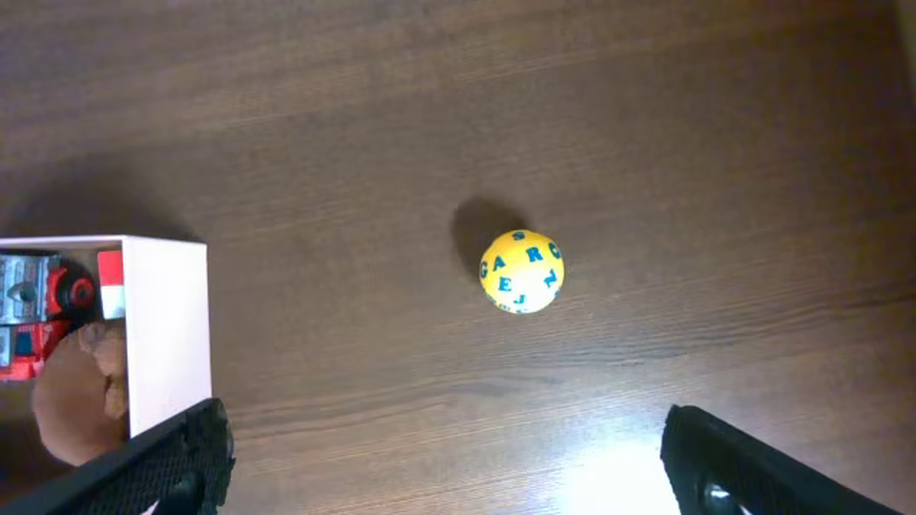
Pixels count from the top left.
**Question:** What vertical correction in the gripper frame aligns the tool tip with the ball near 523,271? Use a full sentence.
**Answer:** The gripper's vertical error to the ball near 523,271, expressed in its own frame, is 8.1cm down.

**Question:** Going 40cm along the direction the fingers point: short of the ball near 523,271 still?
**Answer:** no

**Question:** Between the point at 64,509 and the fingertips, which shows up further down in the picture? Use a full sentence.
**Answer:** In the picture, the point at 64,509 appears further down.

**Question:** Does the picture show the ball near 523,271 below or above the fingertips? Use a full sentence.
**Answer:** The ball near 523,271 appears above the fingertips in the picture.

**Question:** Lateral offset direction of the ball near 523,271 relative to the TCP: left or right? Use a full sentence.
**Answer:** In this image, the ball near 523,271 sits on the gripper's right.

